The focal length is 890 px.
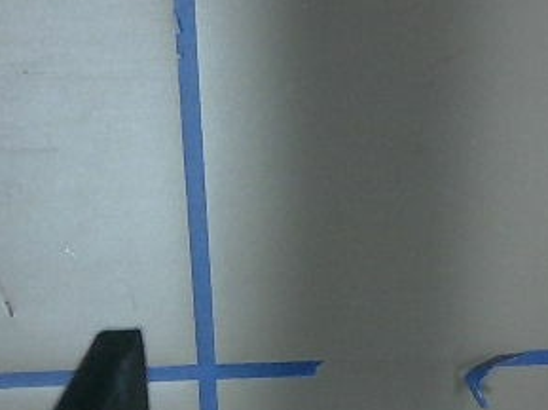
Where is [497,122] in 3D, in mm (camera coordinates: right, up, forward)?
(113, 41, 439)

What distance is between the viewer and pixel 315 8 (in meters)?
0.417

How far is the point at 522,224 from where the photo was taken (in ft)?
1.513

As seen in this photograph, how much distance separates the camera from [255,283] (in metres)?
0.476

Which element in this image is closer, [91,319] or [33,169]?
[33,169]

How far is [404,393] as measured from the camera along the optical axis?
50.3 centimetres

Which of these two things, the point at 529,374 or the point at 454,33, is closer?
the point at 454,33

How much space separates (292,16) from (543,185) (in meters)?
0.157

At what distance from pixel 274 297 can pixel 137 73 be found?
0.456 ft

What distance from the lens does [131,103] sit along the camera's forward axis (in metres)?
0.437

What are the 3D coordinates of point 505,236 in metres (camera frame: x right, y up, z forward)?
(0.122, -0.017, 0.464)

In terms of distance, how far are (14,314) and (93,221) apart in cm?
6.9

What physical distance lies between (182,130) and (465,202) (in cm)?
14.9

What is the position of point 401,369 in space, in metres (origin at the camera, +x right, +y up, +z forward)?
(0.071, -0.091, 0.497)

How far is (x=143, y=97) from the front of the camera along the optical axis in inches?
17.17

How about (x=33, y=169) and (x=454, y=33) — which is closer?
(x=454, y=33)

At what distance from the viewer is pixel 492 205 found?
457 millimetres

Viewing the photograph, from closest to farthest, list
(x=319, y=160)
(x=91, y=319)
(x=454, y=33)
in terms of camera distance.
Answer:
(x=454, y=33) → (x=319, y=160) → (x=91, y=319)

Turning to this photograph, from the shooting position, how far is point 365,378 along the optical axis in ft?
1.637

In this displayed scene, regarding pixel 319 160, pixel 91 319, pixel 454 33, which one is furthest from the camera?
pixel 91 319

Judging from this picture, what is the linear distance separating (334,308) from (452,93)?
0.133m

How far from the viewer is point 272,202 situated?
1.501 ft

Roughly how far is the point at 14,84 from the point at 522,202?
0.261m
